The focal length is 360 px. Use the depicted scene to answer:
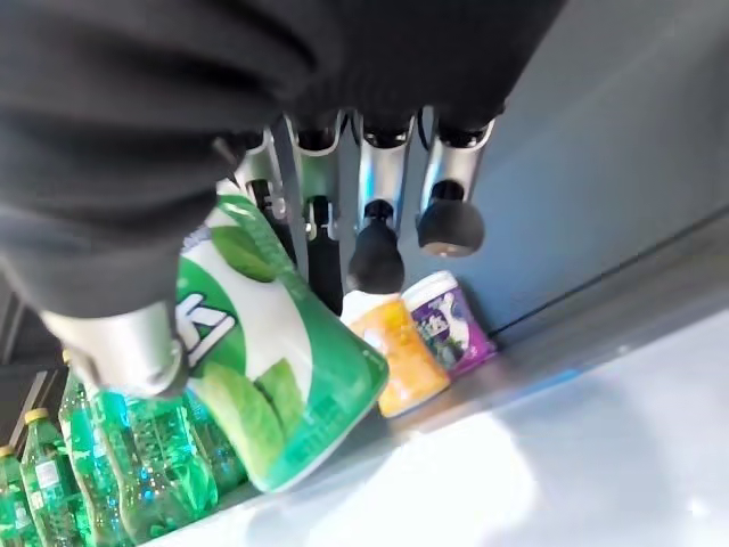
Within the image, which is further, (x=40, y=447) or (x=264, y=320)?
(x=40, y=447)

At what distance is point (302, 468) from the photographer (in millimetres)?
109

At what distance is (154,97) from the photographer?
4.7cm

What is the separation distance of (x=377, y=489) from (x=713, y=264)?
0.503 feet

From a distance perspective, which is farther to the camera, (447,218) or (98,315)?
(447,218)

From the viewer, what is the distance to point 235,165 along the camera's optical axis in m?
0.062

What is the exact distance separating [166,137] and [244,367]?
2.50 inches

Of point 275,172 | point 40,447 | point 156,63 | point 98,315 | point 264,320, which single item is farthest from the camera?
point 40,447

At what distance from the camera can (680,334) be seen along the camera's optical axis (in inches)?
3.07

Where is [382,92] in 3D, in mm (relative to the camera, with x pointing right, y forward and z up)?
(7, 72, 40)

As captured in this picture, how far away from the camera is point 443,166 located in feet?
0.367

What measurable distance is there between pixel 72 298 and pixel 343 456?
10.5 centimetres

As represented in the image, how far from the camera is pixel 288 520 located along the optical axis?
0.476ft

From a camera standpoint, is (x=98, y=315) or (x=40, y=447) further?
(x=40, y=447)

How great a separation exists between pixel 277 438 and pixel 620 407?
9.0 cm

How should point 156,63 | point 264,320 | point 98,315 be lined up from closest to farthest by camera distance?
point 156,63
point 98,315
point 264,320

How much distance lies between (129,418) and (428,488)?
215 mm

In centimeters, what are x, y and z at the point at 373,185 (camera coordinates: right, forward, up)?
(0.9, 12.7, 3.7)

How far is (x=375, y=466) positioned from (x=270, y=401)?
1.88 inches

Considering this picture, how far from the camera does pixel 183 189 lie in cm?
5.9

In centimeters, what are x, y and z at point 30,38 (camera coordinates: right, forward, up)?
(-3.5, 3.9, 2.8)

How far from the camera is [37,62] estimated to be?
0.040 m

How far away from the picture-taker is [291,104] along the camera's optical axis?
0.065 m
